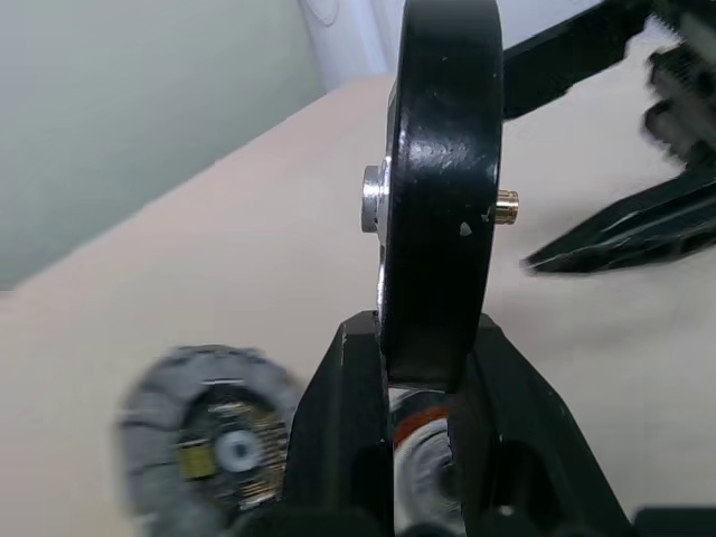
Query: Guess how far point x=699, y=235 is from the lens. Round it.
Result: Point x=699, y=235 sits about 5in away.
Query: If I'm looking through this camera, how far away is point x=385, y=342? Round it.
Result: About 3in.
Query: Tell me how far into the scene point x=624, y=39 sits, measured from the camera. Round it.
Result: Maybe 6in.
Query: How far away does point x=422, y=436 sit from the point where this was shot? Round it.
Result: About 7in from the camera.
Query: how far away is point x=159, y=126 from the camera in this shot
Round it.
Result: Its depth is about 32in.
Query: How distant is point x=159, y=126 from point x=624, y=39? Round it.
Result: I'd say 33in.
